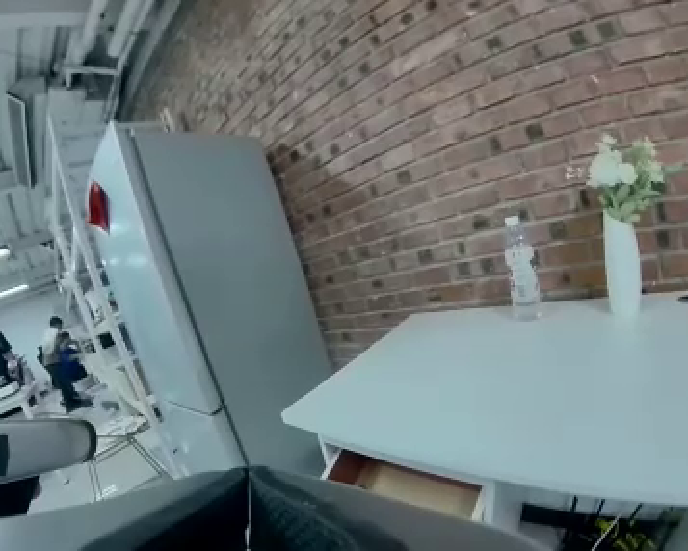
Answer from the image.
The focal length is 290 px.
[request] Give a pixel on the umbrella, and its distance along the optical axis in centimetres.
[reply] no umbrella in view
